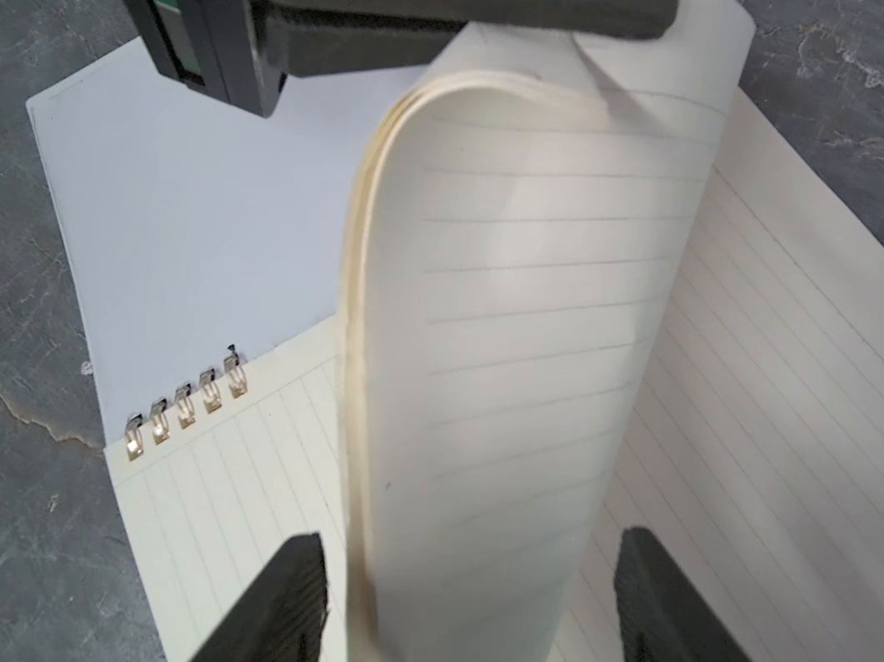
Query: Robot, how far forward along the approach axis is the notebook at 866,506 from your fingertips?
Result: 2.4 in
Query: Lateral offset direction of the page at 532,177 relative to the TCP: left or right?
Result: right
Query: Along the tool's pointing axis, how far past the tip is the page at 532,177?
Result: 1.2 in
Query: Which direction, left or right, aligns the end effector with the notebook at 866,506?
Result: right
